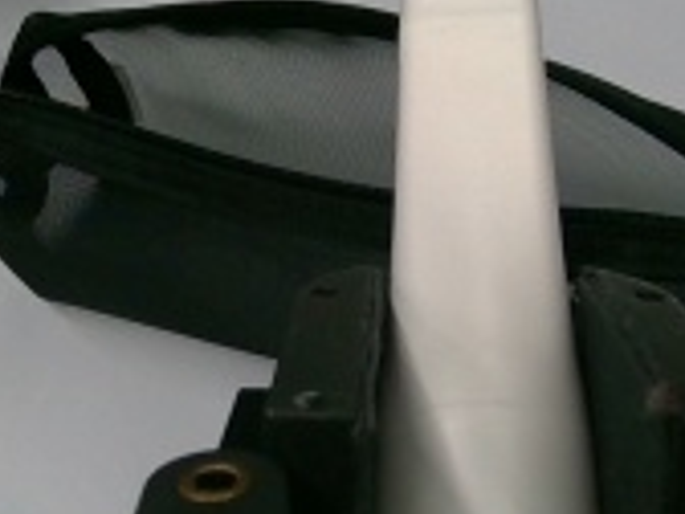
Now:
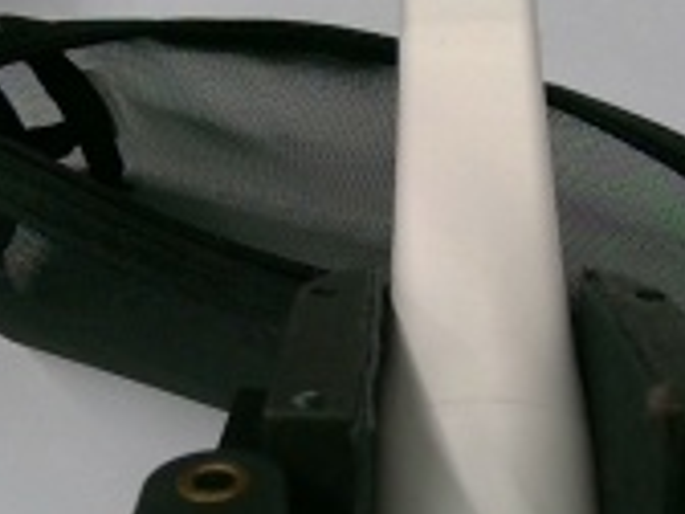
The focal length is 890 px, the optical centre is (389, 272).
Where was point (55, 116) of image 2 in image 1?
[81, 101]
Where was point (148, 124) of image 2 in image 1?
[161, 109]
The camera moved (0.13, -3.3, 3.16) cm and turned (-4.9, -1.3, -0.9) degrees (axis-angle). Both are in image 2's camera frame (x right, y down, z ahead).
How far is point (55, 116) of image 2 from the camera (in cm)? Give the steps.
In image 1: (81, 101)
Lens distortion: small
Without the rotation = (81, 101) rotated by (4.9, 1.3, 0.9) degrees = (101, 17)
Parallax in y = 17 - 116 = -99 px
Pixels from centre = 17 - 272 = -255 px
Depth = (focal length * move down - pixels from centre * move ahead) / parallax = (890 * (-3.3) - (-255) * 3.16) / (-99) = (-2937 - (-805.8)) / (-99) = -2131.2 / (-99) = 21.5 cm
